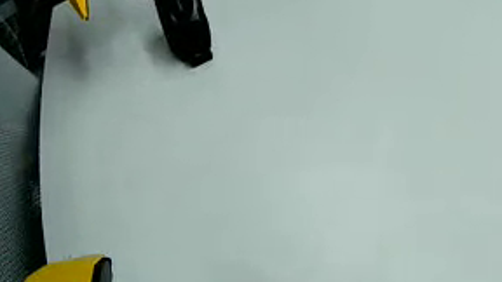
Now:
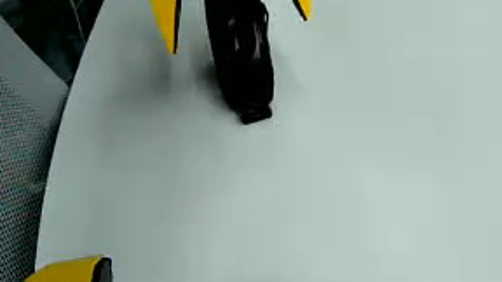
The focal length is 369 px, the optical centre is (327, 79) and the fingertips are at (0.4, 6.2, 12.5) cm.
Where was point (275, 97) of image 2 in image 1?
[214, 45]
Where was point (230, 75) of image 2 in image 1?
[176, 35]
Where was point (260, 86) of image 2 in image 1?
[200, 38]
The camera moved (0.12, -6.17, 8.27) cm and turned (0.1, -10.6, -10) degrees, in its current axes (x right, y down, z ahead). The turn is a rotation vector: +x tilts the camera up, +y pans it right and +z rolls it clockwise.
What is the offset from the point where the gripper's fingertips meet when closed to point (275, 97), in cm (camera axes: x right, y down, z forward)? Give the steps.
Match in image 1: (214, 45)
Lens distortion: small
With the camera's turn undone = (214, 45) rotated by (-0.1, 10.6, 10) degrees = (292, 34)
Parallax in y = 34 - 97 = -63 px
Pixels from centre = 34 - 79 = -45 px
Depth = (focal length * move down - pixels from centre * move ahead) / parallax = (369 * (-6.17) - (-45) * 8.27) / (-63) = (-2276.73 - (-372.15)) / (-63) = -1904.58 / (-63) = 30.2 cm
Right of the camera = (x - centre x) * depth / focal length = (275 - 327) * 30.2 / 369 = -4.3 cm
Down from the camera = (y - centre y) * depth / focal length = (97 - 79) * 30.2 / 369 = 1.5 cm
From the fingertips = (right, down, depth) - fingertips = (-4.3, 1.5, 30.2) - (0.4, 6.2, 12.5) = (-4.7, -4.7, 17.7) cm
Would the fingertips close on that exact spot? no
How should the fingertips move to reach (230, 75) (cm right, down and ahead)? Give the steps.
Match in image 1: (176, 35)
Lens distortion: too large to triangulate
Depth by eye ≈ 27.7 cm
Right of the camera = (x - centre x) * depth / focal length = (230 - 327) * 27.7 / 369 = -7.3 cm
Down from the camera = (y - centre y) * depth / focal length = (75 - 79) * 27.7 / 369 = -0.3 cm
From the fingertips = (right, down, depth) - fingertips = (-7.3, -0.3, 27.7) - (0.4, 6.2, 12.5) = (-7.7, -6.5, 15.2) cm
Would the fingertips close on that exact spot? no
